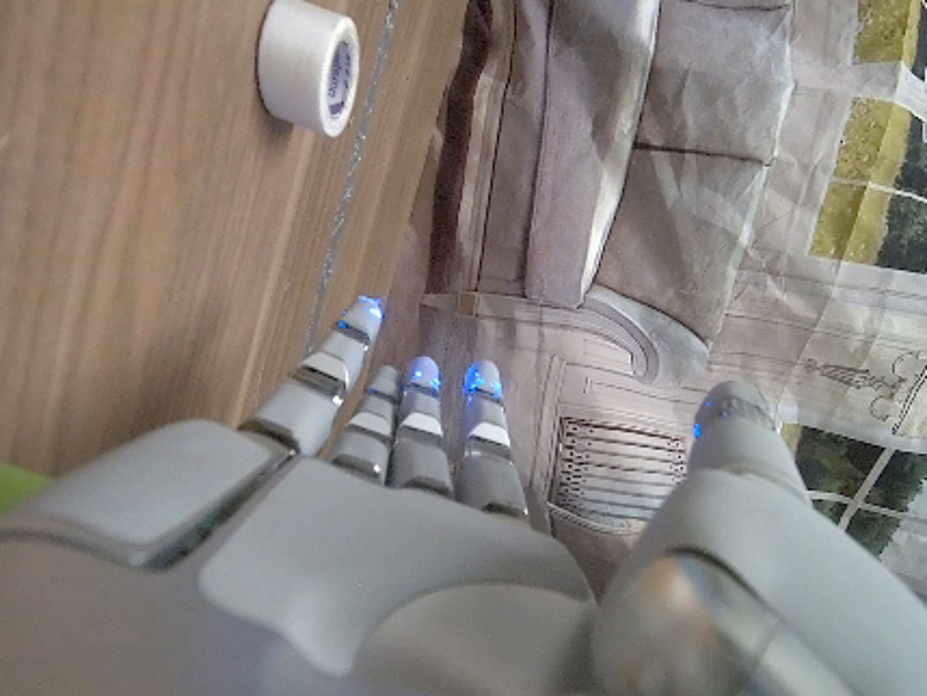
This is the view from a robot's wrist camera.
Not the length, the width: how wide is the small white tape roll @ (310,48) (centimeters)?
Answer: 3.9 centimeters.
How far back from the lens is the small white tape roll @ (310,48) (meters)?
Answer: 0.179 meters.
